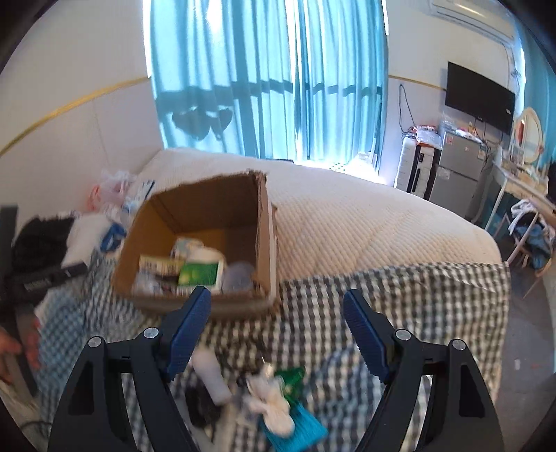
Operator: How distant is the point at (361, 256) from the point at (369, 194) (cm)? A rough figure will do. Return JSON.
Robot: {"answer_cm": 22}
Operator: Any idea how far the point at (416, 131) is from the point at (330, 150) (cm)? A rough figure will do. Return JSON.
Robot: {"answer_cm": 103}
Operator: what is distance of the point at (227, 300) to the camera
[cm] A rough figure will do. Return JSON.
Robot: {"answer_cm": 27}
Operator: How far does the point at (227, 300) sit from the point at (134, 167) (cm)? A rough figure will do. Return JSON.
Robot: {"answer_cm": 95}
Operator: At what distance from the camera does the point at (134, 167) appear (cm)? A rough figure will do. Return JSON.
Robot: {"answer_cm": 84}
Operator: At what distance from the camera does the point at (137, 97) appear (cm)? A rough figure will do. Return JSON.
Robot: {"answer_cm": 70}
Operator: What's the distance to the point at (369, 194) from the camera position (cm)? A rough figure will do. Return JSON.
Robot: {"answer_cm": 51}
